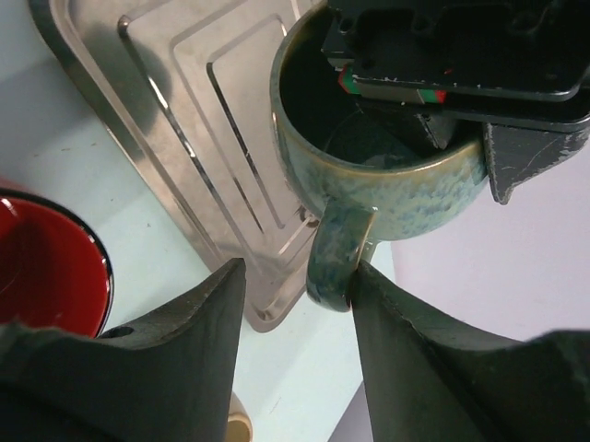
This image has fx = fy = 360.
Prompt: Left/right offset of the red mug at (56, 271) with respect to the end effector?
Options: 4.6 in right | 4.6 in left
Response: 4.6 in left

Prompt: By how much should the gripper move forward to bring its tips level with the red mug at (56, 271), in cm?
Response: 0.9 cm.

